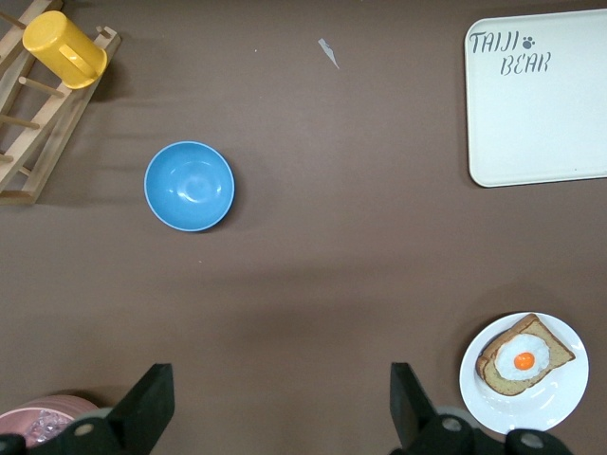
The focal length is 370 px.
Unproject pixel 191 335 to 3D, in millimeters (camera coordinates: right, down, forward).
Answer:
(-199, 178, 630)

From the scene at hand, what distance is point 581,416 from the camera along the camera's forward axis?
66.8cm

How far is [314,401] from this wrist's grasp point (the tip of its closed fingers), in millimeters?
542

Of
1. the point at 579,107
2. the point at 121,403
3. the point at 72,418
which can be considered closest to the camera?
the point at 121,403

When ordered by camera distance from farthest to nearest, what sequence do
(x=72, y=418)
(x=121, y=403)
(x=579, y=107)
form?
(x=579, y=107) → (x=72, y=418) → (x=121, y=403)

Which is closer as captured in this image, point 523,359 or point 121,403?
point 121,403

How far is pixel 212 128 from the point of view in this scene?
59.2 cm

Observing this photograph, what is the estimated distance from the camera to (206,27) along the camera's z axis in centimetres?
57.5

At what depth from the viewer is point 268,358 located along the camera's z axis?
25.13 inches

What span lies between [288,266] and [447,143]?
0.333 metres

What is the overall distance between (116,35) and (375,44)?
0.401 metres

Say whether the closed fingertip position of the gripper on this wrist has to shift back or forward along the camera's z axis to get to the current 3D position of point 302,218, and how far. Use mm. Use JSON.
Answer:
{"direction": "forward", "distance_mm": 448}

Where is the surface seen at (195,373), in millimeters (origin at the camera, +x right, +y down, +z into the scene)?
(-193, 248, 638)

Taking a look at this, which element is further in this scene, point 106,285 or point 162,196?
point 106,285

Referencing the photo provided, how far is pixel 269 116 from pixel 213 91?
9.7 centimetres

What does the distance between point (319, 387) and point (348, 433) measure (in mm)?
105

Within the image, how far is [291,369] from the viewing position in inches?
25.27

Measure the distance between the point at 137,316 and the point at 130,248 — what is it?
11.7 centimetres

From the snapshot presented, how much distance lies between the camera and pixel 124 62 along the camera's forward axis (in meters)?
0.577

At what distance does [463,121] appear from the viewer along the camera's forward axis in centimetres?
60.2

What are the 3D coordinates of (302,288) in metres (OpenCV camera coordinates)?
(-0.008, 0.097, 0.626)

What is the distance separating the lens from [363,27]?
1.908 ft

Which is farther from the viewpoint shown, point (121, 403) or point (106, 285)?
point (106, 285)

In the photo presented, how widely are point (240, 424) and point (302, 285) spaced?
276 millimetres

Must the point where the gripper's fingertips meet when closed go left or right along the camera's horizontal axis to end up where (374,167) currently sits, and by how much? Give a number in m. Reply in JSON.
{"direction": "right", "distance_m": 0.122}

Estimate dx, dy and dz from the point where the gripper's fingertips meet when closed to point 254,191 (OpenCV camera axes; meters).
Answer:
(-0.075, -0.128, 0.441)

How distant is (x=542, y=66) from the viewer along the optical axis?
23.34 inches
